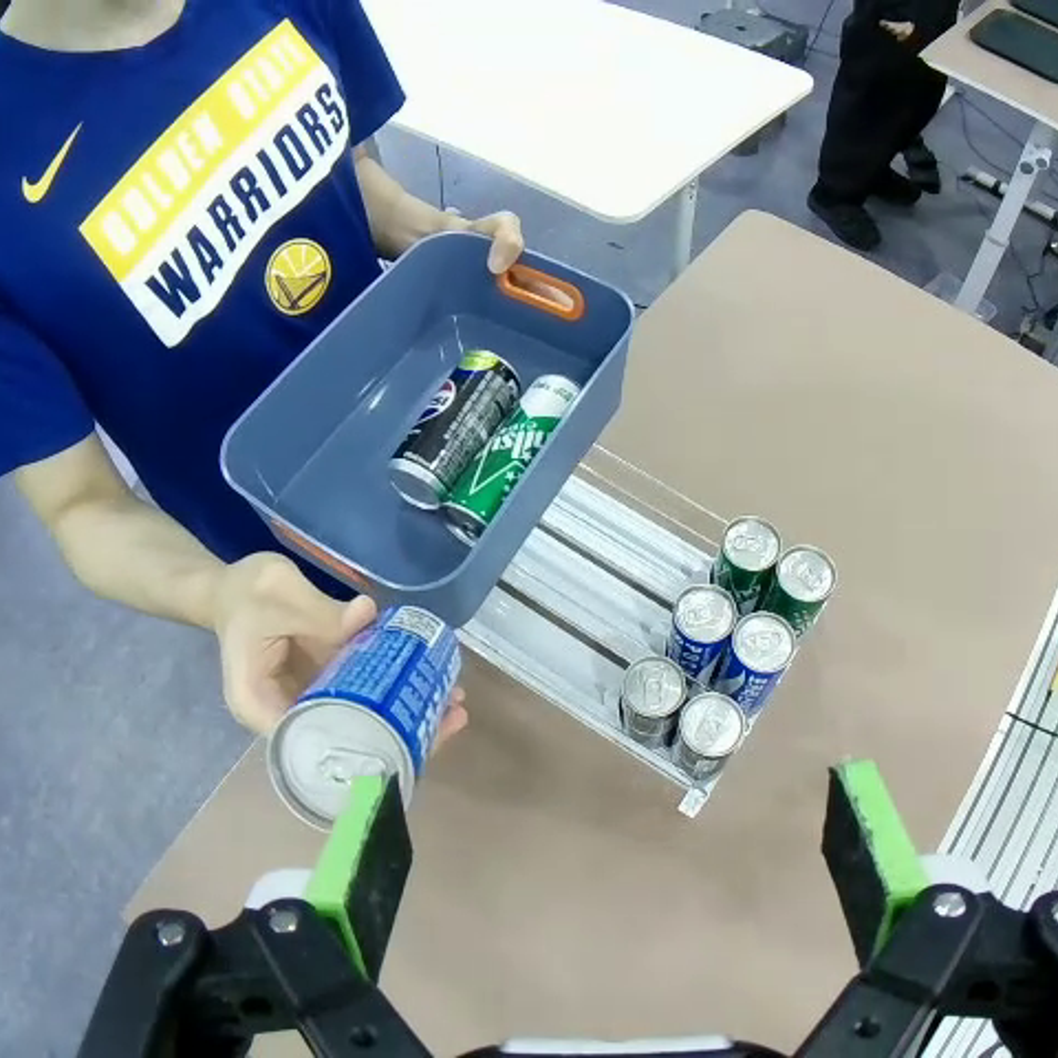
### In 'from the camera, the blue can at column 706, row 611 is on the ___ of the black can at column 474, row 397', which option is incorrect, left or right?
Left

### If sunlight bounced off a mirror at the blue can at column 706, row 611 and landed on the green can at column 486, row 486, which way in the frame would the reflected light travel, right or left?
Left

